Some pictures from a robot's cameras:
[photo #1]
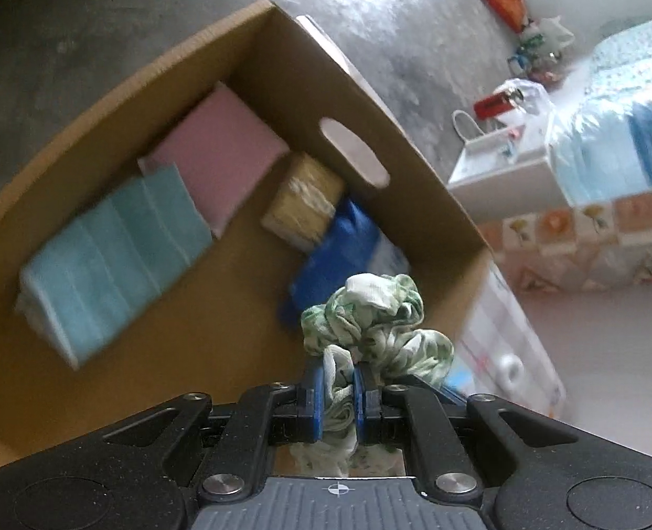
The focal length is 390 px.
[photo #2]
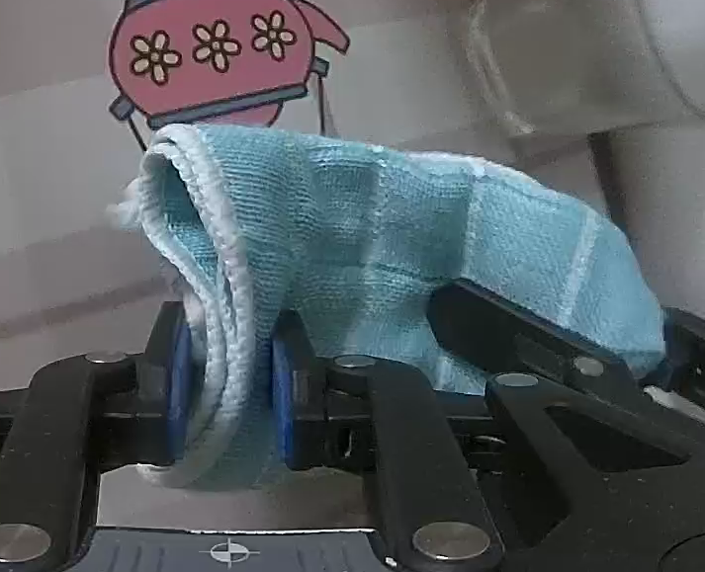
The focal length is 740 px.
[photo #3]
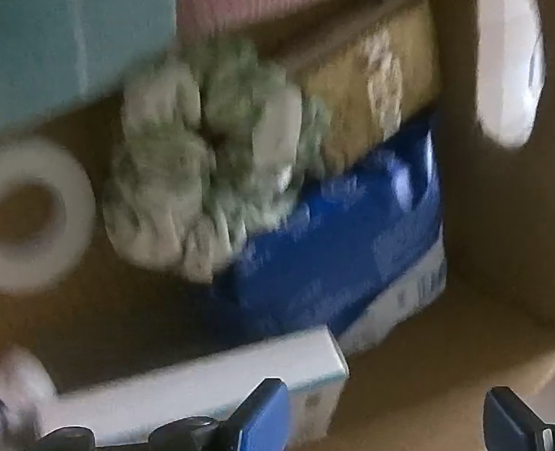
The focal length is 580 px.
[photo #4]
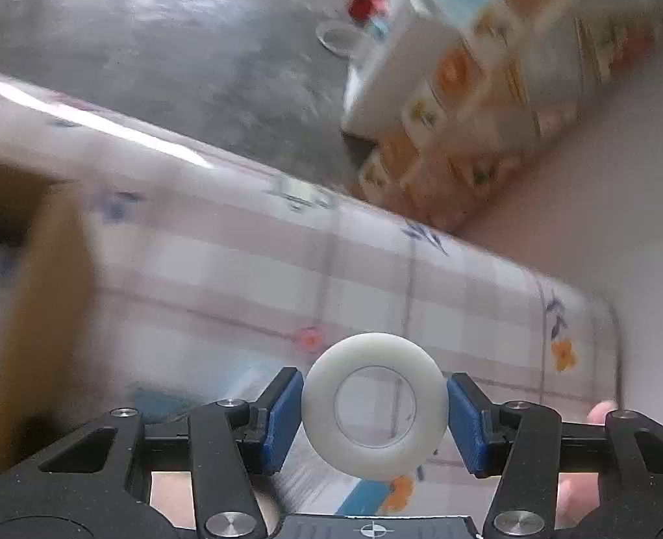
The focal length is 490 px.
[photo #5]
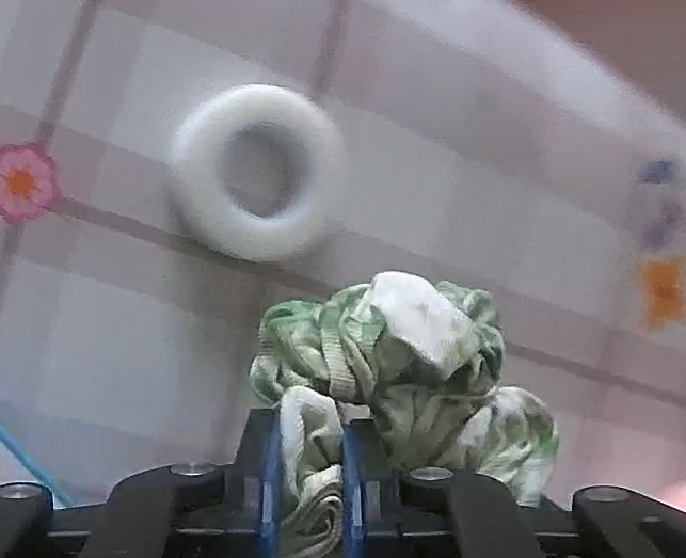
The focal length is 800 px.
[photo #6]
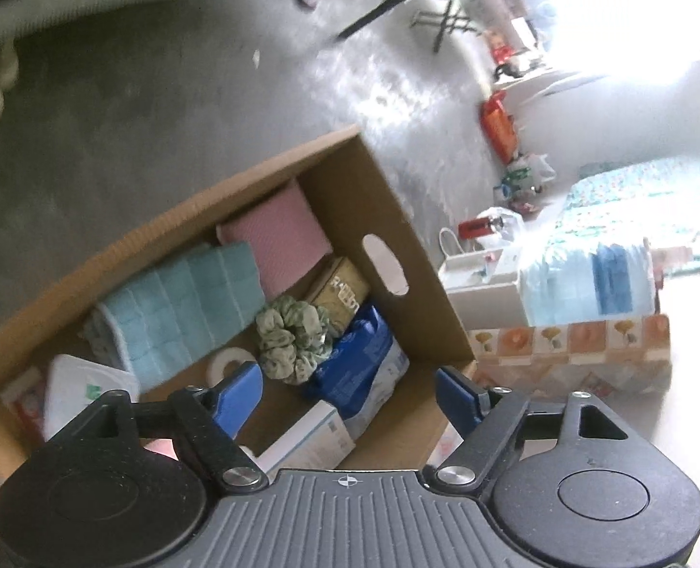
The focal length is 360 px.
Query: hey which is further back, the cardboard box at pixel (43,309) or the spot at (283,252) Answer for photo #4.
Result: the spot at (283,252)
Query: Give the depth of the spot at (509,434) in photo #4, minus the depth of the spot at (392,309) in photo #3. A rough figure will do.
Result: -14 cm
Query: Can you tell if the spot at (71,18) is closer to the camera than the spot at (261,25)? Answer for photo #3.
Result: yes
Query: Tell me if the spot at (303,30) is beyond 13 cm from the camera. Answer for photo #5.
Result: yes
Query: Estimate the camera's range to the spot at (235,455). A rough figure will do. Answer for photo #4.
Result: 8 cm
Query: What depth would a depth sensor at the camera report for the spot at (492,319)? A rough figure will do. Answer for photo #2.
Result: 15 cm
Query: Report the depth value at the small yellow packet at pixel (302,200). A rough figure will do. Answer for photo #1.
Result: 32 cm
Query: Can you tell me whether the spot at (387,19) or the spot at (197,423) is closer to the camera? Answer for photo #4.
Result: the spot at (197,423)
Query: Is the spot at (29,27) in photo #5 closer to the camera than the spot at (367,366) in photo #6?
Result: yes
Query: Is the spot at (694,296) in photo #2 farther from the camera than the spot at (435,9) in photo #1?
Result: no
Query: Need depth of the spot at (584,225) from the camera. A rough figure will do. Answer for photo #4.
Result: 56 cm
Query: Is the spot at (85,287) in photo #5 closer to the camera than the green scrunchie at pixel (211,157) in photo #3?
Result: no
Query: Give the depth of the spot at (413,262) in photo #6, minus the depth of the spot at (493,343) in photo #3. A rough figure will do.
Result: 9 cm
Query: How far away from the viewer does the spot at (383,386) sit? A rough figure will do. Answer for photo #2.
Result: 10 cm
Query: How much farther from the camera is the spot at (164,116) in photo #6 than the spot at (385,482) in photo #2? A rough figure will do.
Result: 58 cm
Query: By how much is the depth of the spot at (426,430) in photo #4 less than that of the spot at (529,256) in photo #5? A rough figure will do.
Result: 14 cm
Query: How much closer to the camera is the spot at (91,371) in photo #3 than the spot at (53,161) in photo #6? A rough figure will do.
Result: 28 cm
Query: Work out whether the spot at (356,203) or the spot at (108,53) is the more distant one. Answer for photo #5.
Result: the spot at (356,203)
